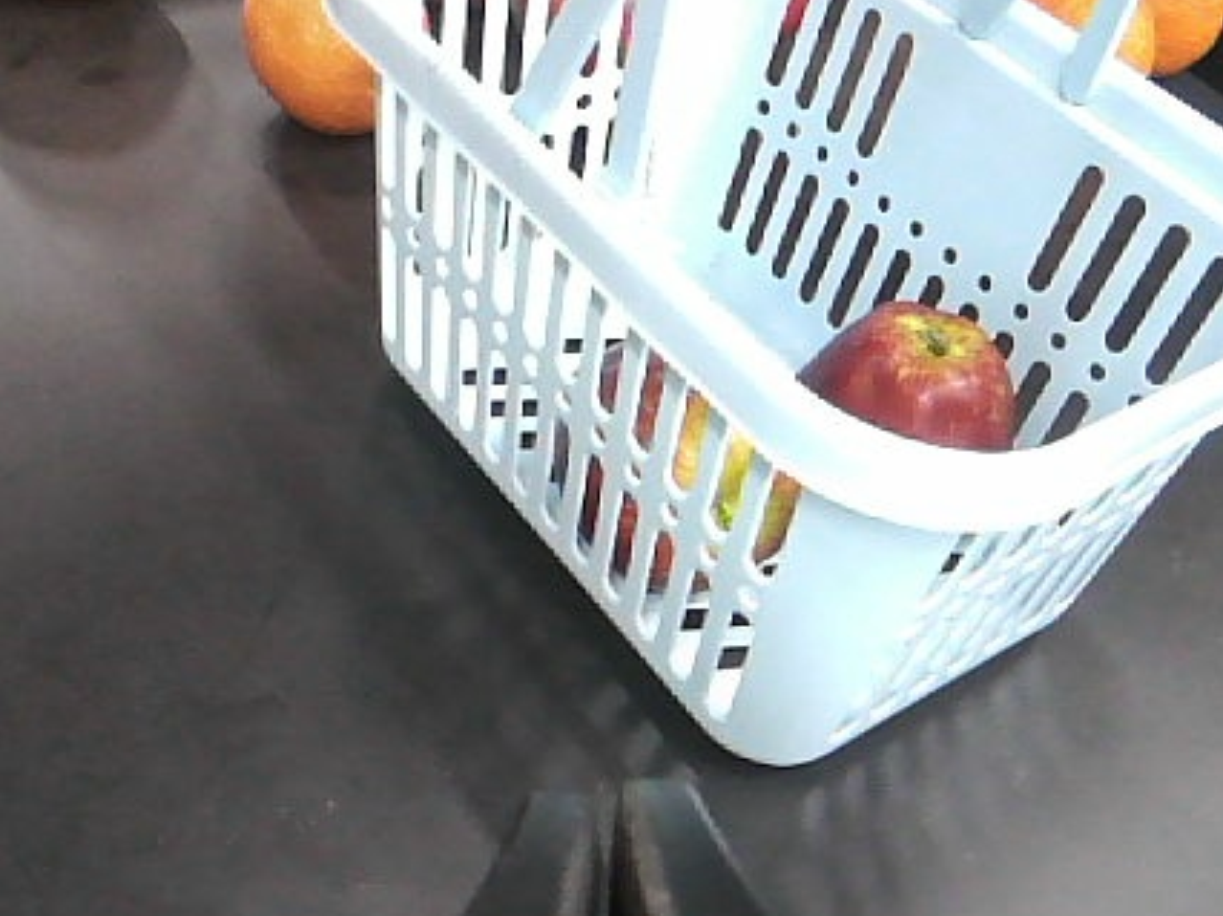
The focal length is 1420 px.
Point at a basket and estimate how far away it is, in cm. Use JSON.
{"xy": [687, 133], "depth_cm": 56.9}
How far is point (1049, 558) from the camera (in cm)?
40.5
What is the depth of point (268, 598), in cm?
45.7
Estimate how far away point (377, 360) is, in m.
0.541
